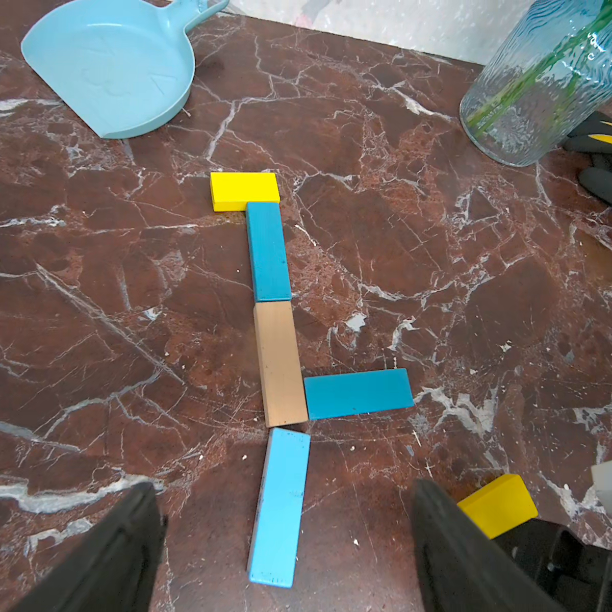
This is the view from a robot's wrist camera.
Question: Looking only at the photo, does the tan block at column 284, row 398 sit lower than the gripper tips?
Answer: nope

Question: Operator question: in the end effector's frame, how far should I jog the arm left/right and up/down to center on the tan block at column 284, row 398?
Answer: right: 0.1 cm, then down: 8.6 cm

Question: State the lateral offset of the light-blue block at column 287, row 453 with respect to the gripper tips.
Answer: right: 0.3 cm

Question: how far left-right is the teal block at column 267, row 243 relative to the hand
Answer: left: 1.4 cm

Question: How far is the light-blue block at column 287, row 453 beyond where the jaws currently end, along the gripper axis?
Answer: 11.0 cm

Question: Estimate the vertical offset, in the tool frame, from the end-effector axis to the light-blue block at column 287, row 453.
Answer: down: 11.1 cm

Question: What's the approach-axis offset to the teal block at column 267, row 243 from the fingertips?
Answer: 22.6 cm

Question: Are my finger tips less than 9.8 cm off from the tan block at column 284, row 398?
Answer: nope

